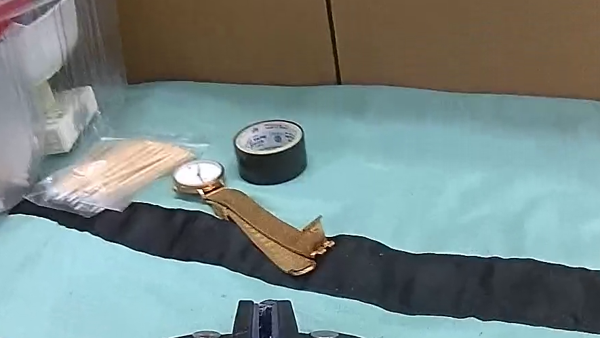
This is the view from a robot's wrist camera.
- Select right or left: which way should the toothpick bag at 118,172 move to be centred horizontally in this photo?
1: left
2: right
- 2
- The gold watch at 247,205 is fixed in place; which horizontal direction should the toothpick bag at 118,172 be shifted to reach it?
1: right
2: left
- 1
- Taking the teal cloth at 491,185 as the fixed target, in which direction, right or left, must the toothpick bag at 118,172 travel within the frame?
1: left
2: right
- 2
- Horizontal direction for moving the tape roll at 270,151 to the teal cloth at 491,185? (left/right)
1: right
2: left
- 1
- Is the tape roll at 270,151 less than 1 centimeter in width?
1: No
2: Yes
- 1
